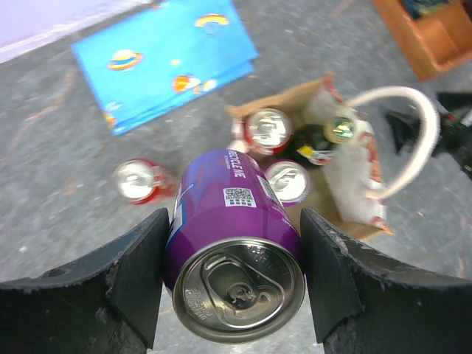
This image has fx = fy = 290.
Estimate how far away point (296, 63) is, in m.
0.51
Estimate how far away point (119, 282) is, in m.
0.08
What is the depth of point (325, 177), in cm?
48.6
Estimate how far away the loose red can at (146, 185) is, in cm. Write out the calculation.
True size ~ 6.1 cm
Endpoints: (138, 158), (151, 201)
Size in the image = sqrt((151 - 138)**2 + (201 - 158)**2) = 45 px
Depth = focal length * true size / size in the image = 290 * 6.1 / 45 = 39.3 cm
